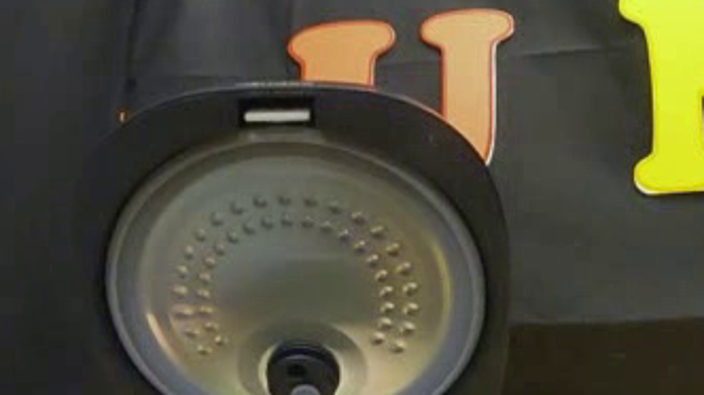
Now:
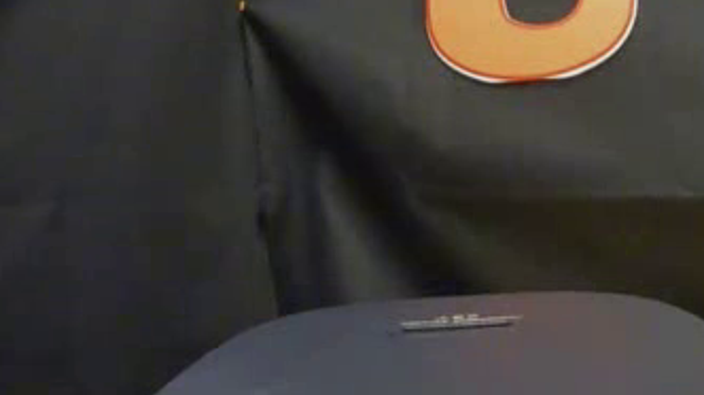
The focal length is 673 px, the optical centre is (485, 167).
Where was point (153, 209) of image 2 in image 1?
[29, 309]
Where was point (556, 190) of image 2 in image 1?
hidden
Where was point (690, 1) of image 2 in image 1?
[544, 140]
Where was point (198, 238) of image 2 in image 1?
[70, 340]
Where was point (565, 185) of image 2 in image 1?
hidden
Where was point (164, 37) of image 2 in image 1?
[46, 140]
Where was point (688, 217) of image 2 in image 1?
[533, 341]
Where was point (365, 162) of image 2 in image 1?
hidden
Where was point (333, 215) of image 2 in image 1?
hidden
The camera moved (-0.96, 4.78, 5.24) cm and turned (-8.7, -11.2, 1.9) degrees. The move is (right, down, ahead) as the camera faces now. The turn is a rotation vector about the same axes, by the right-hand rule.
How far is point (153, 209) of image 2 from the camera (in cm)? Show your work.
In image 1: (29, 309)
Lens distortion: too large to triangulate
Depth by eye: about 82.0 cm
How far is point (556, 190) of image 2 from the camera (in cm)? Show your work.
In image 1: hidden, so can't triangulate
Depth by eye: about 76.5 cm
